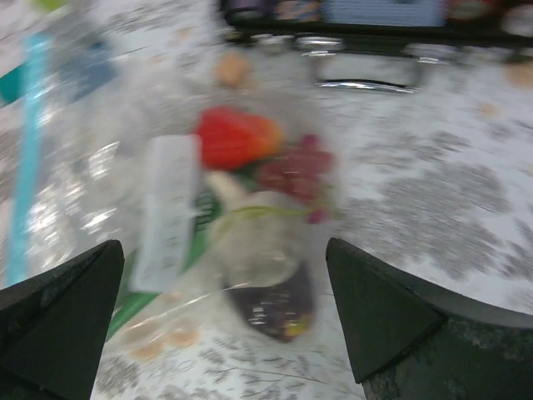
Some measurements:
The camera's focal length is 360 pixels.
Input: What lateral correction lines the TCP up with the grapes at 297,171? A rough figure will do.
Output: 2 inches right.
Input: Along the tool's pointing axis, how far past the tip is the grapes at 297,171? A rough figure will do.
Output: 4 inches.
